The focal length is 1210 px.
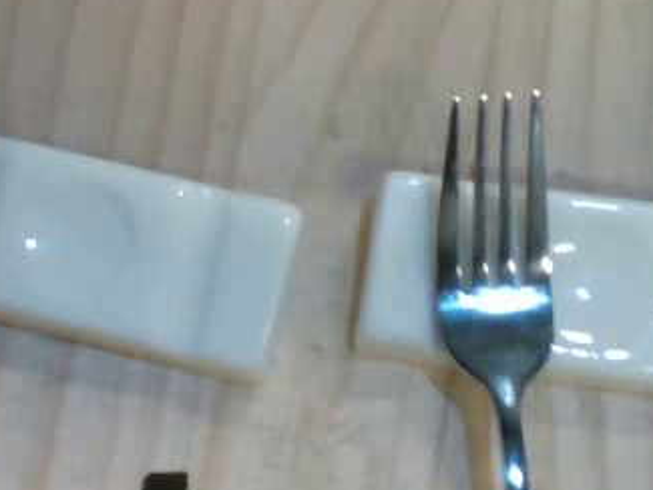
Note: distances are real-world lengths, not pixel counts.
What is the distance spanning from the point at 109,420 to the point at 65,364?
0.02 metres

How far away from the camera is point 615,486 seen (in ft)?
0.98

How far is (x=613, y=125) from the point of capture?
324 millimetres

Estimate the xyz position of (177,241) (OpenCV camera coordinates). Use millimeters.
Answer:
(-36, -1, 296)

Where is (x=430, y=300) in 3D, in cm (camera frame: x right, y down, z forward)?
(2.5, 1.3, 29.3)

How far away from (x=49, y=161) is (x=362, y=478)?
111 mm

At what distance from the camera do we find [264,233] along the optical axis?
0.970 feet

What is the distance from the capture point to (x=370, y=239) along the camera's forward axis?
0.30 metres

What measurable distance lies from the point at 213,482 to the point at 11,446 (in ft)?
0.17

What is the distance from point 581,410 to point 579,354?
19mm

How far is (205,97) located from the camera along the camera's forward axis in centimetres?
32.6

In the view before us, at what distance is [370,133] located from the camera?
1.060 feet

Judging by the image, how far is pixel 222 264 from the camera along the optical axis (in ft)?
0.97

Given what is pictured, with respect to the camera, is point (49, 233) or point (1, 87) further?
point (1, 87)

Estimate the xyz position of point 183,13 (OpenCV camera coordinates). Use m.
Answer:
(-0.039, -0.063, 0.332)

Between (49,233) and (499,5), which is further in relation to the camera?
(499,5)

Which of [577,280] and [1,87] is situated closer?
[577,280]

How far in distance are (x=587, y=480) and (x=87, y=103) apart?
161mm

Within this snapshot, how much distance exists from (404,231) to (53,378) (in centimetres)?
9.7

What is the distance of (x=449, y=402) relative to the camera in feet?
1.00

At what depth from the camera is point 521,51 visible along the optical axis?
1.080 ft
